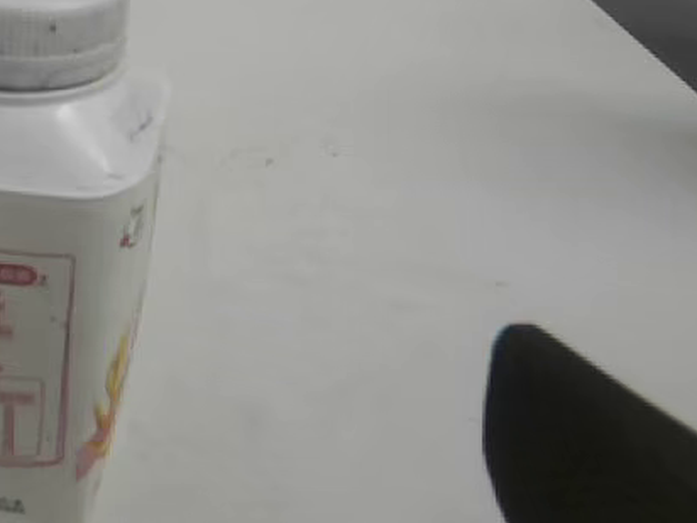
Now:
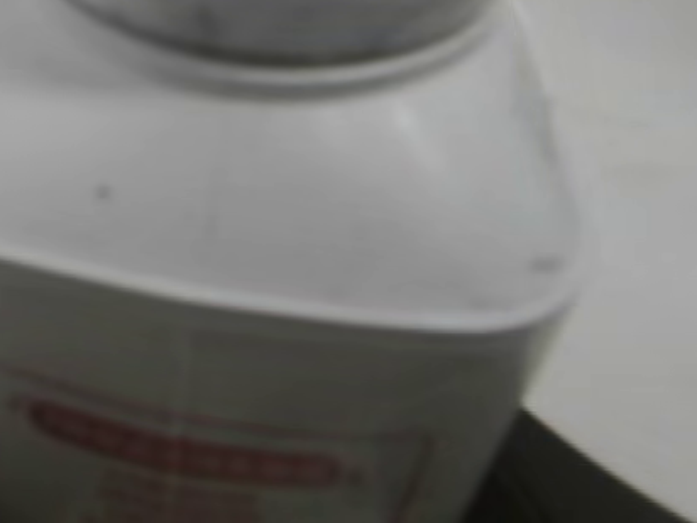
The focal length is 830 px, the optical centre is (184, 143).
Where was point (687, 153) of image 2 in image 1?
[560, 307]
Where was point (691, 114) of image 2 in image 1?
[543, 255]
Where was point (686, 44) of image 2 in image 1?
[505, 167]
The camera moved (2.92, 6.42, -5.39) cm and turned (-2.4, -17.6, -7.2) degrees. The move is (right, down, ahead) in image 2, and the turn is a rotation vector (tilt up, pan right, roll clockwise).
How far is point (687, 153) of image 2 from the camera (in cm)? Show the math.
In image 1: (560, 307)
Lens distortion: small
Without the rotation = (560, 307) rotated by (2.4, 17.6, 7.2) degrees = (894, 376)
Disparity in y = 376 - 153 = 223 px
Pixels from centre = 376 - 143 = 233 px
Depth = (focal length * move down - pixels from centre * move ahead) / disparity = (830 * 6.42 - 233 * (-5.39)) / 223 = (5328.6 - (-1255.87)) / 223 = 6584.47 / 223 = 29.5 cm
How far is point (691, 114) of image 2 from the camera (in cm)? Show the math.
In image 1: (543, 255)
Lens distortion: small
Without the rotation = (543, 255) rotated by (2.4, 17.6, 7.2) degrees = (880, 311)
Disparity in y = 311 - 114 = 197 px
Pixels from centre = 311 - 143 = 168 px
Depth = (focal length * move down - pixels from centre * move ahead) / disparity = (830 * 6.42 - 168 * (-5.39)) / 197 = (5328.6 - (-905.52)) / 197 = 6234.12 / 197 = 31.6 cm
